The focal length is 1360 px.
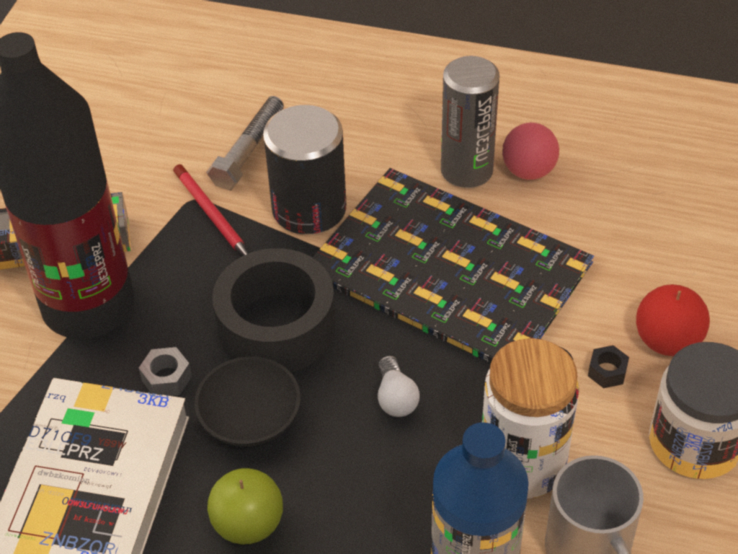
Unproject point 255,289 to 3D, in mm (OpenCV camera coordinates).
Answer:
(-105, 12, 1264)

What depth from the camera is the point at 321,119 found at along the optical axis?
4.181 feet

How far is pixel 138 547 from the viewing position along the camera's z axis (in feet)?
3.603

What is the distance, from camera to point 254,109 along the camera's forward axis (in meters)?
1.447

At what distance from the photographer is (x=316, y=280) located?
4.027 feet

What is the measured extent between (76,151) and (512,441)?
417 millimetres

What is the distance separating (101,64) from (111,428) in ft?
1.662

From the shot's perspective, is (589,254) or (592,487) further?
(589,254)

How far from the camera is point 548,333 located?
48.97 inches

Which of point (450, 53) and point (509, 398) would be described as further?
point (450, 53)

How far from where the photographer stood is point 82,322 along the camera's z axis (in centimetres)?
123.3

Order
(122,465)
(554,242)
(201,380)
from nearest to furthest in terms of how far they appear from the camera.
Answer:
(122,465), (201,380), (554,242)

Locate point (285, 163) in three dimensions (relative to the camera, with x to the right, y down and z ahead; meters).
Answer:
(-0.077, -0.105, 1.253)

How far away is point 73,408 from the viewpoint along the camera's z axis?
1166 mm

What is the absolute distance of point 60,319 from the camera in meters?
1.233

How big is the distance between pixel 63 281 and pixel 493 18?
1.559 metres

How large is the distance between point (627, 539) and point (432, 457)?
19.1cm
